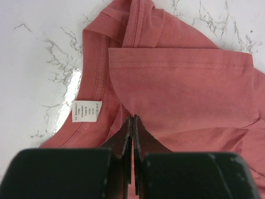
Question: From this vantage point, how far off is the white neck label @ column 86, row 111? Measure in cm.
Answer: Roughly 19.9 cm from the viewpoint.

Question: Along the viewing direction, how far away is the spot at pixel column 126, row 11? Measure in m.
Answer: The depth is 0.180 m.

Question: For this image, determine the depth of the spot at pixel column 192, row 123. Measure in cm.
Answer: Approximately 21.3 cm.

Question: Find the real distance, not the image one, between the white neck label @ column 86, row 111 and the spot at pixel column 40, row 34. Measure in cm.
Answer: Close to 9.8 cm.

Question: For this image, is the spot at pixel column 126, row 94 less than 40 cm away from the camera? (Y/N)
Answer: Y.

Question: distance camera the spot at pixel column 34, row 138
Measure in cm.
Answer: About 19.3 cm.

